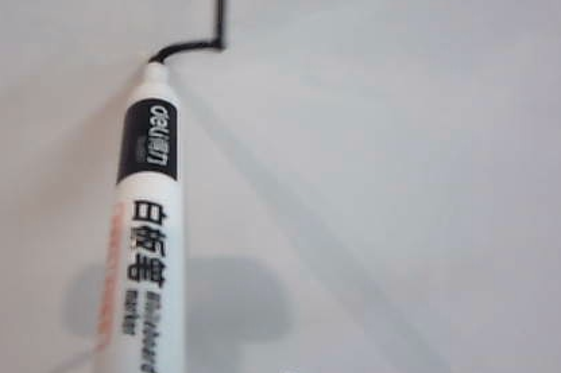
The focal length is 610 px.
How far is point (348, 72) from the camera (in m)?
0.16
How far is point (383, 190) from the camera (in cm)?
17.0
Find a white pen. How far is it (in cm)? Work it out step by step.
Position in the image: (143, 253)
Endpoints: (105, 279), (185, 282)
Span in pixels = sqrt((185 - 105)^2 + (282 - 279)^2) = 80 px
Real span ≈ 1.5 cm
Distance from the camera = focal length * real span / span in pixels = 610 * 1.5 / 80 = 11.4 cm
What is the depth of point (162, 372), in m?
0.10
